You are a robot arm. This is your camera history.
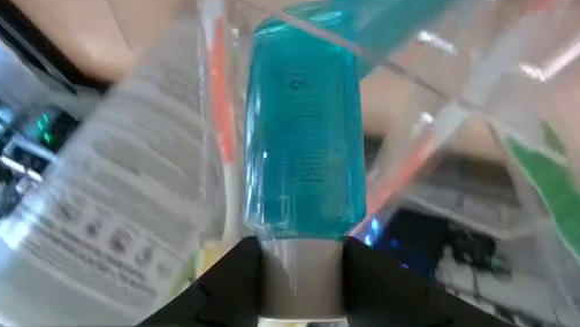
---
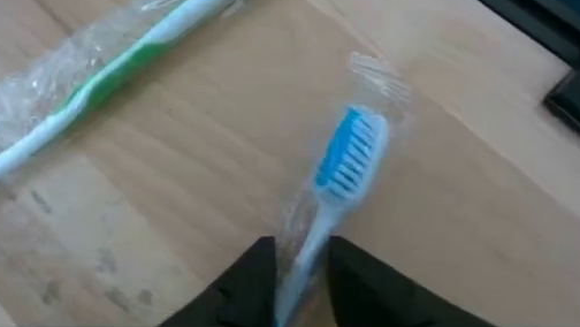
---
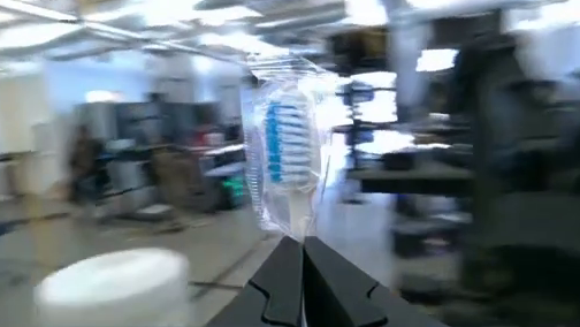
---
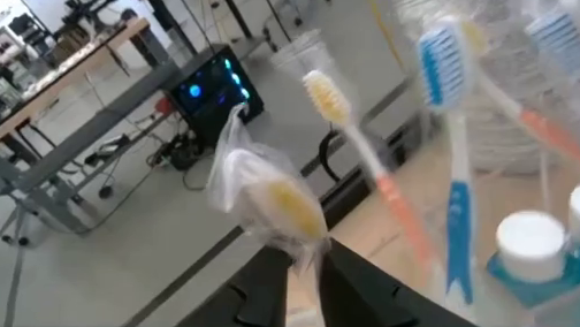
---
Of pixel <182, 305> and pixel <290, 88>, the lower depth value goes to pixel <182, 305>.
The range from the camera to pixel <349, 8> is 305.8 centimeters.
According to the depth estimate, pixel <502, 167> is 29.0 centimeters from the camera.
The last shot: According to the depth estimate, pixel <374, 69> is 220.2 centimeters from the camera.
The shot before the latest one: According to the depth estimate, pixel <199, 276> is 286.0 centimeters from the camera.
